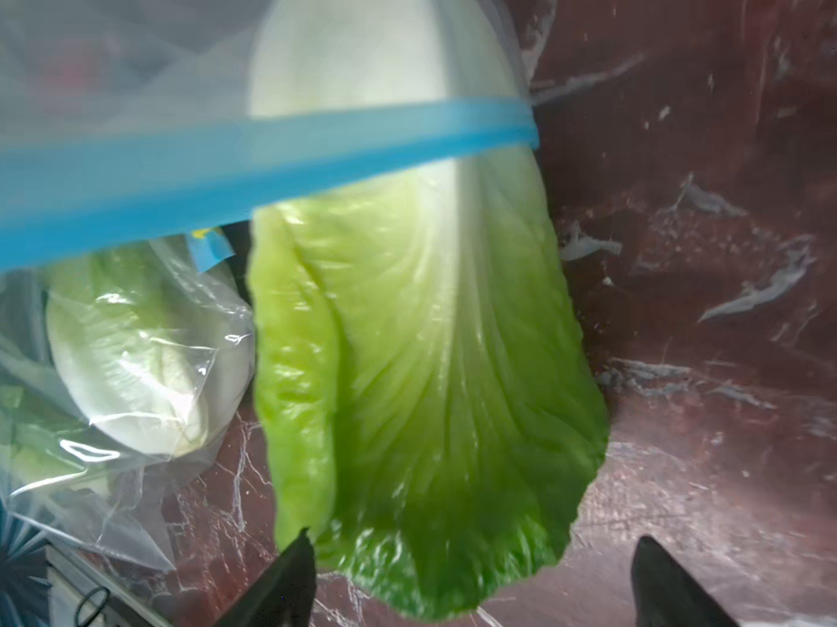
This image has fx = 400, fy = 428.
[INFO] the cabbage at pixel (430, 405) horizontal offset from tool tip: left 12 millimeters
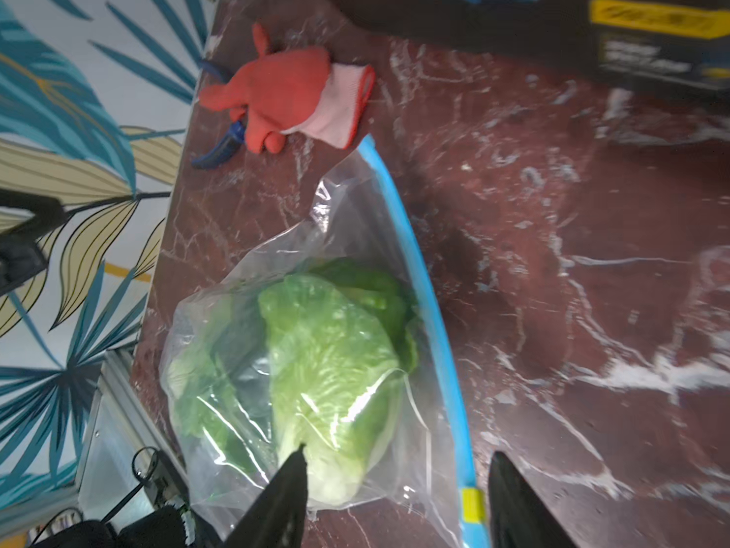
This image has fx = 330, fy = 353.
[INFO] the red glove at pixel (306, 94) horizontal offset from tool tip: left 85 millimeters
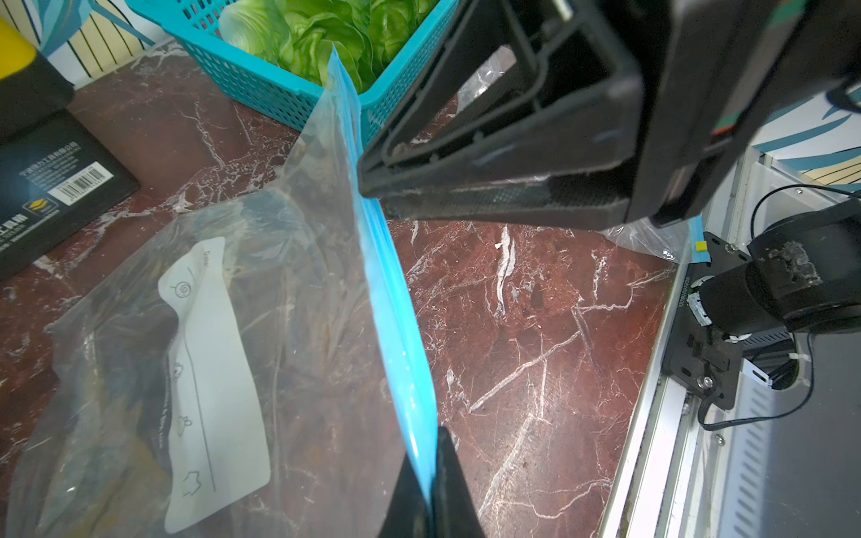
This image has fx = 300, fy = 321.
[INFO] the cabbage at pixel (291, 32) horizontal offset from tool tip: left 123 millimeters
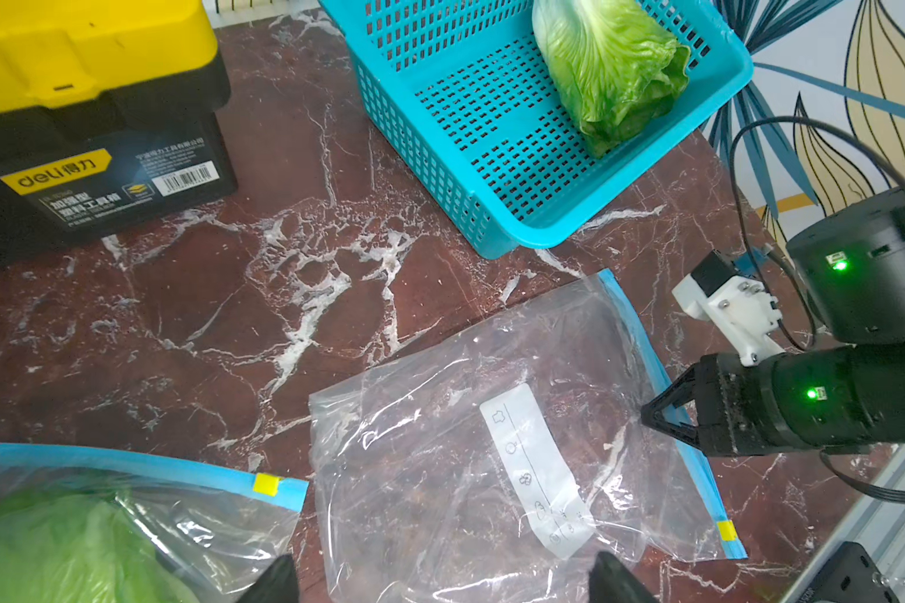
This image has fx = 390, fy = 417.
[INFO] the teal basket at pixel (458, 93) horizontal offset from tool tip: right 16 millimeters
